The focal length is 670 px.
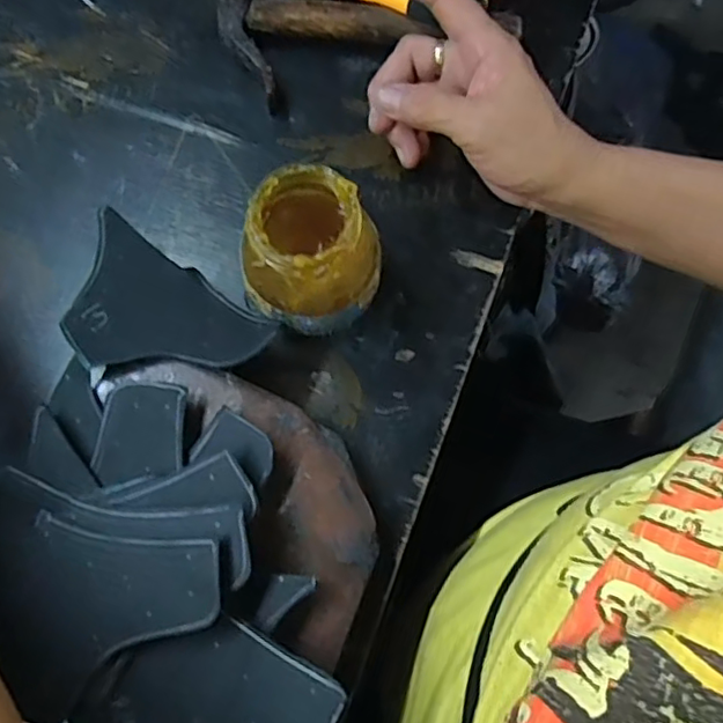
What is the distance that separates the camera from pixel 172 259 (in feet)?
1.274

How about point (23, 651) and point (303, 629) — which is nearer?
point (23, 651)

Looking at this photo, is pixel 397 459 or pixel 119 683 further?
pixel 397 459

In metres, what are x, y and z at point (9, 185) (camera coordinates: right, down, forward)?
(-0.214, -0.106, 0.399)

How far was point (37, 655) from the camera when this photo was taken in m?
0.281

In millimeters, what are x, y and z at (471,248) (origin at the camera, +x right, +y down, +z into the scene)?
(62, -65, 394)

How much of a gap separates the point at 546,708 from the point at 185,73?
15.63 inches

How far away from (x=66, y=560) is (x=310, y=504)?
0.115 meters

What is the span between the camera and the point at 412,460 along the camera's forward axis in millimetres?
362

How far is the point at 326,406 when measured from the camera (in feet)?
1.213

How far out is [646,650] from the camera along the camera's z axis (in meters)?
0.218

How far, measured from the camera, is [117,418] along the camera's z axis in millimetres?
327

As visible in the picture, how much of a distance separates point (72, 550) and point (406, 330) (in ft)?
0.667

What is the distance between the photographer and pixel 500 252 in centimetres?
39.4

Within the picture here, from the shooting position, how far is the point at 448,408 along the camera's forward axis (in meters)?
0.370

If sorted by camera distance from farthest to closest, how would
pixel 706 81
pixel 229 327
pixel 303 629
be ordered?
pixel 706 81
pixel 229 327
pixel 303 629

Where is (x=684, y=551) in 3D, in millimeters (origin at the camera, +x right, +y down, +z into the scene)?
(114, 68, 246)

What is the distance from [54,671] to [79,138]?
0.992ft

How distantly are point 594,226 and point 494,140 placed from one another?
3.37 inches

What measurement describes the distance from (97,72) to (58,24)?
46 mm

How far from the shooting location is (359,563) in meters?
0.330

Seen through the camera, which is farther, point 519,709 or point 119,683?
point 119,683

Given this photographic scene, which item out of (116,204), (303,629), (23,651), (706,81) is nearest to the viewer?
(23,651)
